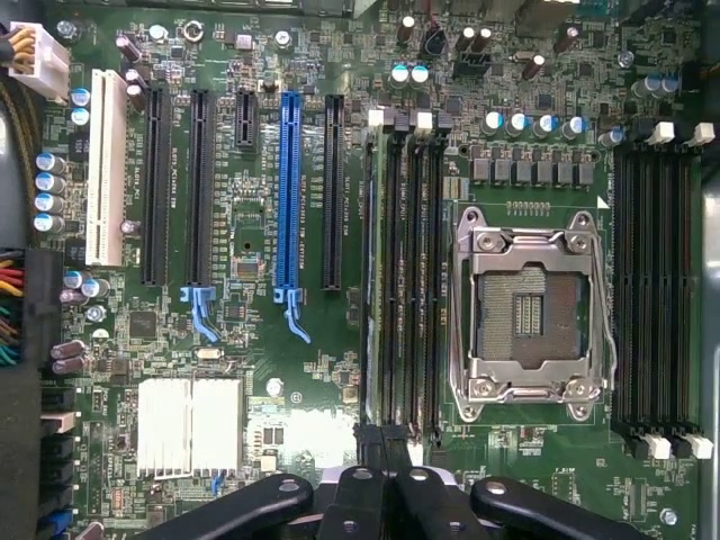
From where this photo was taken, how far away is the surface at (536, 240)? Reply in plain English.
It's roughly 0.211 meters from the lens.
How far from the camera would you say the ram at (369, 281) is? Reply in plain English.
0.211 meters from the camera.
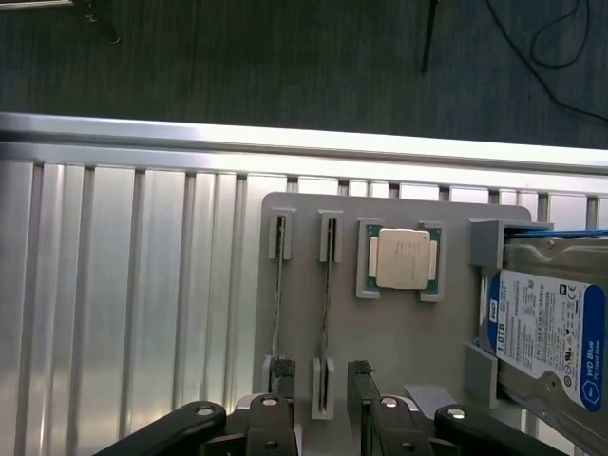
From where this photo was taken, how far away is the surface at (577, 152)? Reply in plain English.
It's roughly 0.297 meters from the lens.
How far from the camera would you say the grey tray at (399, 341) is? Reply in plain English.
0.282 meters from the camera.
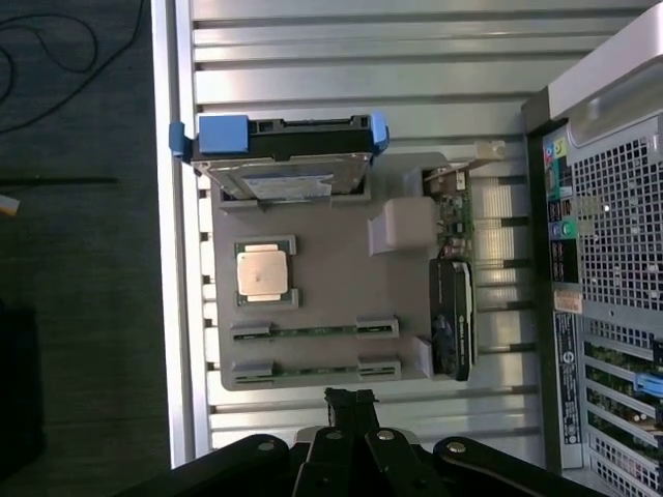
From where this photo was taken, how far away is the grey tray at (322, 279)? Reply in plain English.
It's roughly 0.368 meters from the lens.
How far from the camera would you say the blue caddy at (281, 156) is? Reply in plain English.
0.223 meters from the camera.
